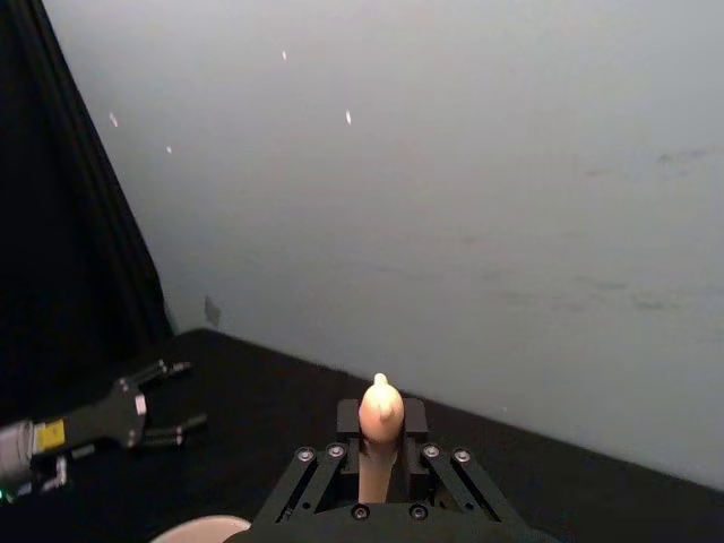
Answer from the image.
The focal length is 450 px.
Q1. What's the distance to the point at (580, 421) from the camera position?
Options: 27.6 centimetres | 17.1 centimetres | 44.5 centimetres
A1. 44.5 centimetres

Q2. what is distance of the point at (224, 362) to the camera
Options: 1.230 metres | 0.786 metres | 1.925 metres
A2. 0.786 metres

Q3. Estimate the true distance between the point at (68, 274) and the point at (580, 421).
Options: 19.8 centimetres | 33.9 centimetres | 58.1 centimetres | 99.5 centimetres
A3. 99.5 centimetres

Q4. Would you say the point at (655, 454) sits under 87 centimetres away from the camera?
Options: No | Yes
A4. Yes

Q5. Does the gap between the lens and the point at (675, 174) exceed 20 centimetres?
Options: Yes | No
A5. Yes

